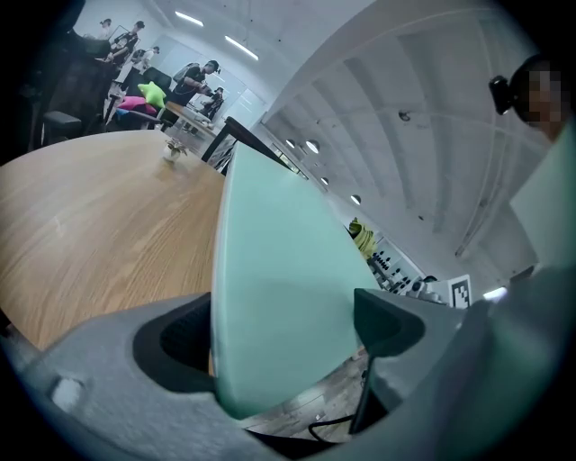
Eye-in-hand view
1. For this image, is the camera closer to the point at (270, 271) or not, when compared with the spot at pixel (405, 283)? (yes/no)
yes
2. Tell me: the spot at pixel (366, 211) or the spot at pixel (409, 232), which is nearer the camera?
Looks like the spot at pixel (409, 232).
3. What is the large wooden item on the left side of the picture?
A table
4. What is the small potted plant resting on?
The small potted plant is on the wooden table.
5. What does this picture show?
A fisheye view from a gripper holding a pale green object beside a round wooden table, in a large white room with several people in the background.
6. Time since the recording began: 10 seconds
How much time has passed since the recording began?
10 seconds
